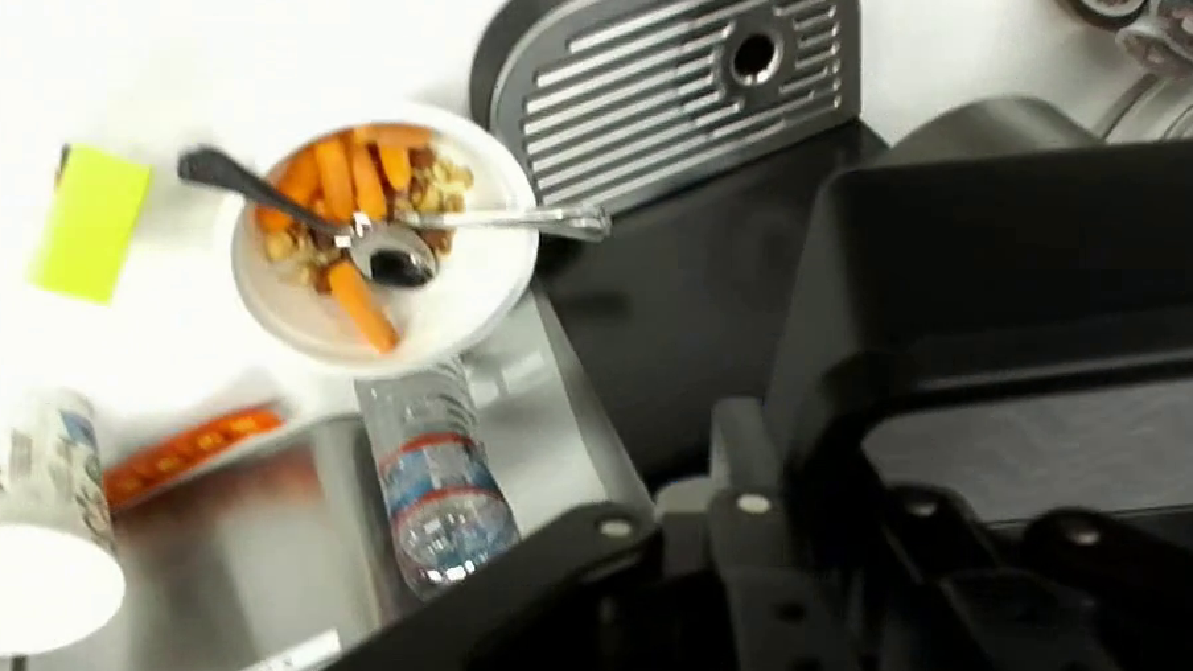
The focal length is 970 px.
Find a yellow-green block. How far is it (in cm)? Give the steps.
Position in the image: (102, 181)
Endpoints: (68, 295), (112, 156)
Size in pixels = √((112 - 68)² + (295 - 156)²) = 146 px
Actual size ≈ 6.1 cm
Depth = focal length × actual size / size in pixels = 970 × 6.1 / 146 = 40.5 cm
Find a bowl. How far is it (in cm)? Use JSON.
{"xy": [449, 313], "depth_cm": 54.2}
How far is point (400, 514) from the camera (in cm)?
47.8
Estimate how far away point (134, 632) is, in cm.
52.6
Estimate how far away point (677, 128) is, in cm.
51.6
